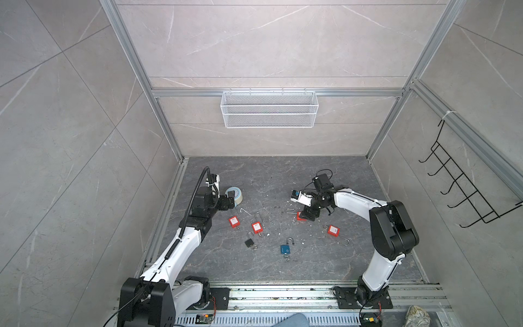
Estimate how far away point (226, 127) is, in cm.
96.7
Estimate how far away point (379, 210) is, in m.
0.512
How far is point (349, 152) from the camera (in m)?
1.258
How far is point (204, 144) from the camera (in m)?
1.206
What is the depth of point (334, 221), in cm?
96.2
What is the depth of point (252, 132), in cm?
113.8
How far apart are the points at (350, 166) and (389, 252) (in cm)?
76.9
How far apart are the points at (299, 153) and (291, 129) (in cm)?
20.4
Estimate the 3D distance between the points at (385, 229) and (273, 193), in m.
0.626
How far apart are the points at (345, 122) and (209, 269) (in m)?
0.990
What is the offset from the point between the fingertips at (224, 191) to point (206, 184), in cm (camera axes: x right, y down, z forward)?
-4.2, -3.7, -12.2
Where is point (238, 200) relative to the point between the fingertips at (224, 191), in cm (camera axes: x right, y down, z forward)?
4.3, 5.7, 12.8
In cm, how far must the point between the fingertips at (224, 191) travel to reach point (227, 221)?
18.2
